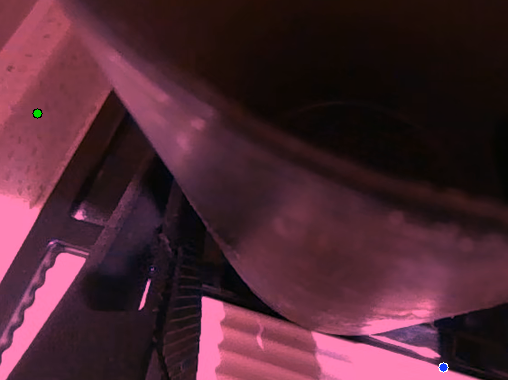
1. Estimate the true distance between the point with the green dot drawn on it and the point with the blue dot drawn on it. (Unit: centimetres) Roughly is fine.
Roughly 15 cm in a straight line.
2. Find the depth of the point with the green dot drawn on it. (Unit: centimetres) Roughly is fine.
Depth: 20 cm.
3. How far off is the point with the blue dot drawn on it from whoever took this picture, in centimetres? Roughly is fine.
About 13 cm from the camera.
